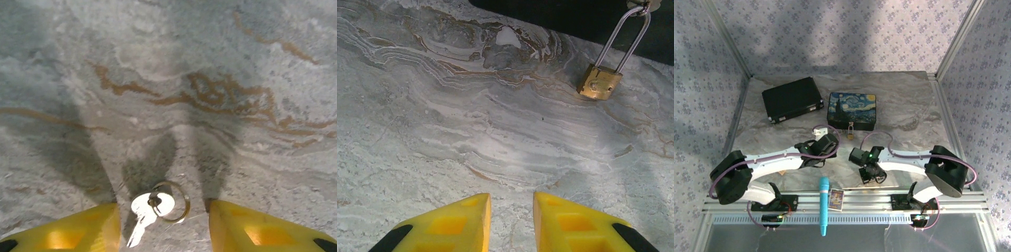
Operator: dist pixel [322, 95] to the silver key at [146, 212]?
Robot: About 2.8 inches.
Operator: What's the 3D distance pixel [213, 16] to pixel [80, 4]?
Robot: About 1.3 inches.
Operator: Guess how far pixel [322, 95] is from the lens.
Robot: About 2.9 inches.
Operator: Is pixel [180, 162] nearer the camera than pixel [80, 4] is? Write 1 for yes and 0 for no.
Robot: 0
